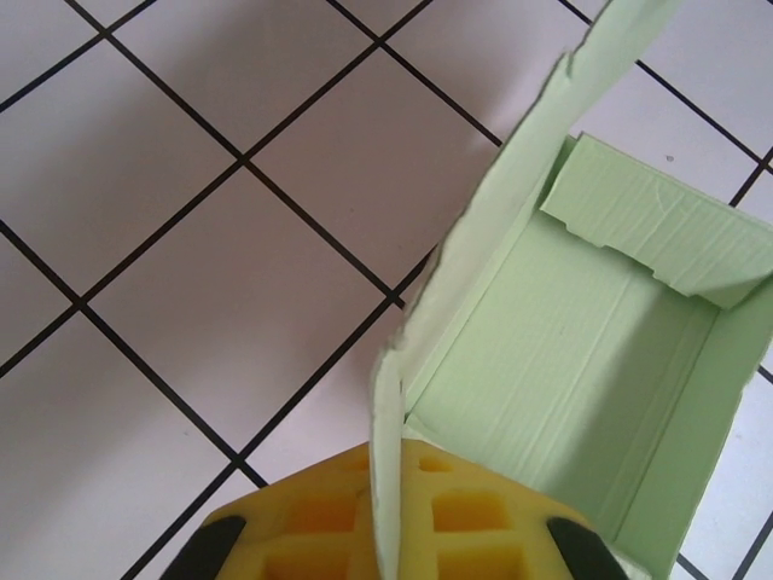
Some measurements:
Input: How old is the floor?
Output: The photo can't show how old the floor is.
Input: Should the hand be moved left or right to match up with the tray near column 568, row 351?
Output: right
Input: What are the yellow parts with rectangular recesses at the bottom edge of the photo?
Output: They are the fingers of the gripper.
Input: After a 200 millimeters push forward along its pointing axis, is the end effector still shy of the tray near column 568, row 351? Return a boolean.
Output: False
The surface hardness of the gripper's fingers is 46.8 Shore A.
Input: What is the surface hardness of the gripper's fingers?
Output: 46.8 Shore A
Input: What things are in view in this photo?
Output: An open pale green cardboard box, yellow gripper fingers and a floor of light tiles with dark grout lines.
